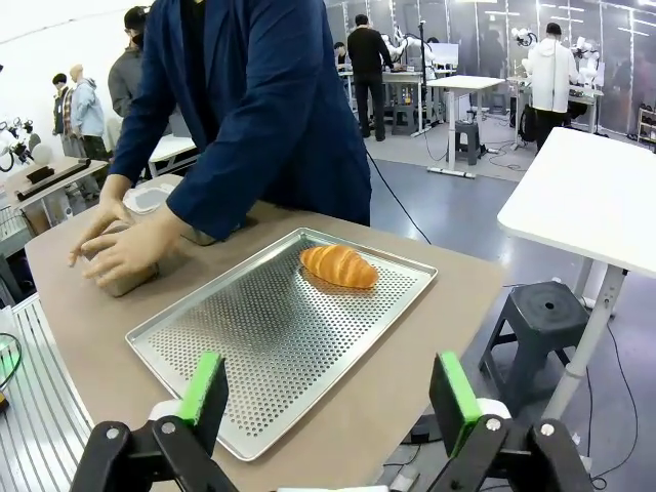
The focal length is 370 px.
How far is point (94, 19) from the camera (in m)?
3.011
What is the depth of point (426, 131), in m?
4.685
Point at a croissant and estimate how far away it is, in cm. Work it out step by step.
Location: (335, 263)
Edge pixels: (333, 283), (346, 246)
Apparent span = √((346 − 333)² + (283 − 246)²) = 39 px
Real span ≈ 6.2 cm
Distance from the camera = focal length × real span ÷ apparent span = 370 × 6.2 ÷ 39 = 58.8 cm
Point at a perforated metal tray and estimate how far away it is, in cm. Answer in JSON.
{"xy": [290, 330], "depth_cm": 50.9}
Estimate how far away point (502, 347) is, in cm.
148.6
